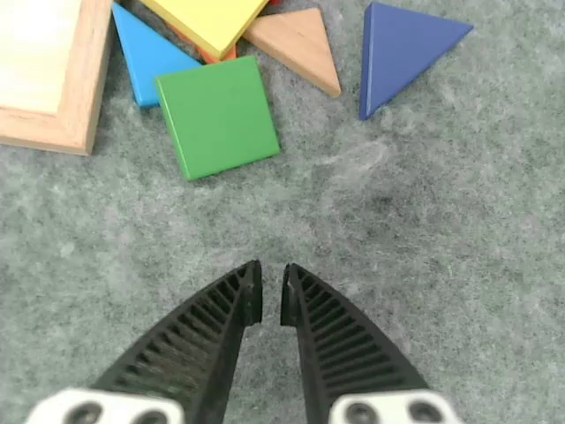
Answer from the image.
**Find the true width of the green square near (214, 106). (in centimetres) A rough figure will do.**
4 cm

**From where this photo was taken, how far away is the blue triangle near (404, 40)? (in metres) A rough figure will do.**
0.16 m

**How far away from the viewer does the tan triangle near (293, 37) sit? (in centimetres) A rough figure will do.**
15 cm

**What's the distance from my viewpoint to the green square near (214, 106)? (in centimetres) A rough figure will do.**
14 cm

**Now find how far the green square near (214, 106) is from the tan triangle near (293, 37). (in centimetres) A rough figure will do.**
4 cm

